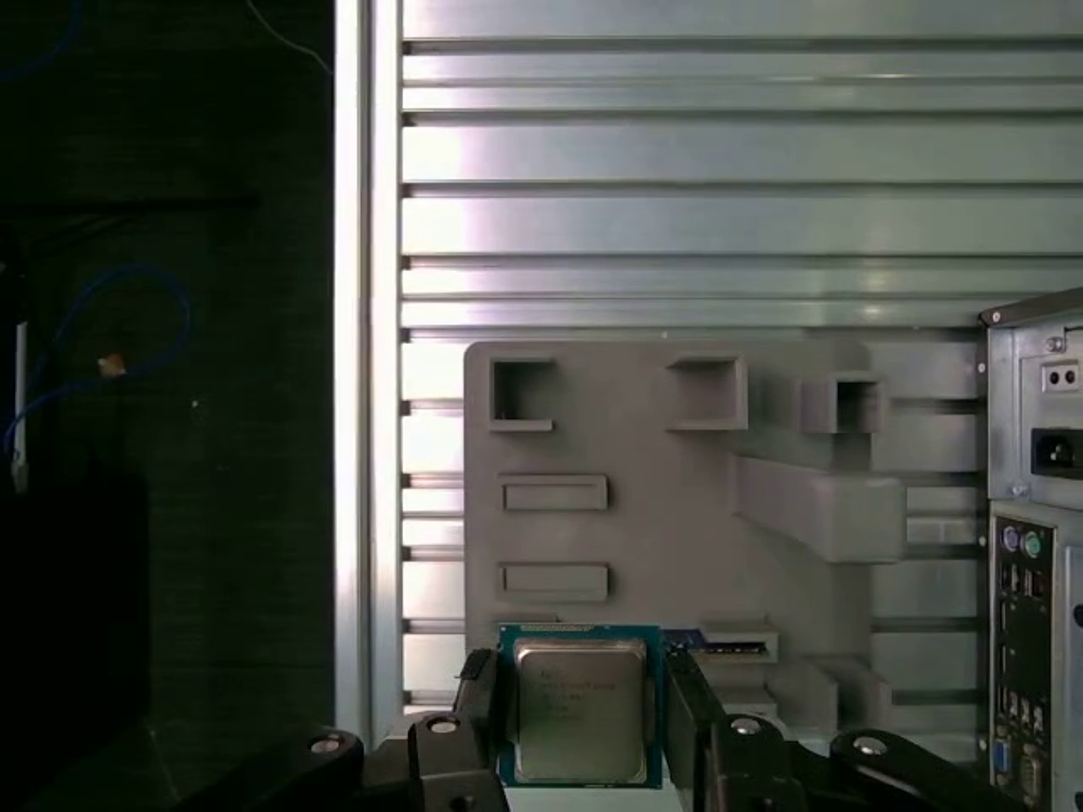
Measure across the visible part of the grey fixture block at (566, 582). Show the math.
Real size ≈ 5.7 cm
Opposite edges: (500, 582), (608, 582)
Size in pixels = 608 - 500 = 108 px
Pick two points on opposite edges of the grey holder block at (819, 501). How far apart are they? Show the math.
Real size ≈ 2.7 cm
Opposite edges: (813, 550), (824, 471)
Size in pixels = √((824 - 813)² + (550 - 471)²) = 80 px
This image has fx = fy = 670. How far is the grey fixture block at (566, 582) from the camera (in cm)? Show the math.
Distance = focal length × real size / size in pixels = 670 × 5.7 / 108 = 35.4 cm
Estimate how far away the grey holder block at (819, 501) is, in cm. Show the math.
Distance = focal length × real size / size in pixels = 670 × 2.7 / 80 = 22.6 cm
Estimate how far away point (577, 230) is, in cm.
36.6
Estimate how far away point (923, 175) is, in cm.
36.4
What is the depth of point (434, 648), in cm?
36.6
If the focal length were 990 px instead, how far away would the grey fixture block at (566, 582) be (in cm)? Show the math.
Distance = focal length × real size / size in pixels = 990 × 5.7 / 108 = 52.2 cm
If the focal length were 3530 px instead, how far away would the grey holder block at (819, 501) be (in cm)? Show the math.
Distance = focal length × real size / size in pixels = 3530 × 2.7 / 80 = 119.1 cm
